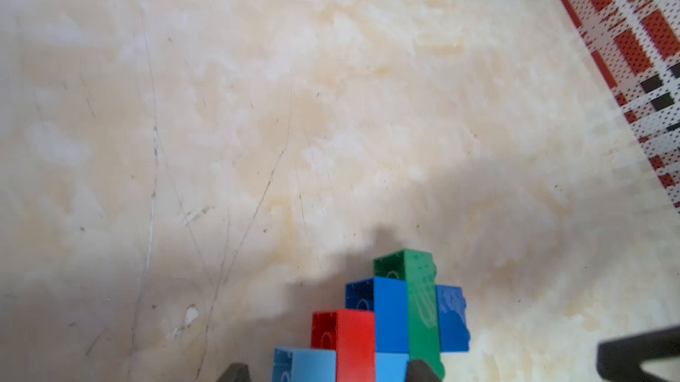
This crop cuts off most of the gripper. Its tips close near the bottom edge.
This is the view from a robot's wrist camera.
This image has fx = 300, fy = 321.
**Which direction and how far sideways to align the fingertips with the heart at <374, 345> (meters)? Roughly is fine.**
Right by 0.02 m.

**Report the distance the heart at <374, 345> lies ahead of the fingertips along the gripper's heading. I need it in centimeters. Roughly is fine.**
Approximately 3 cm.

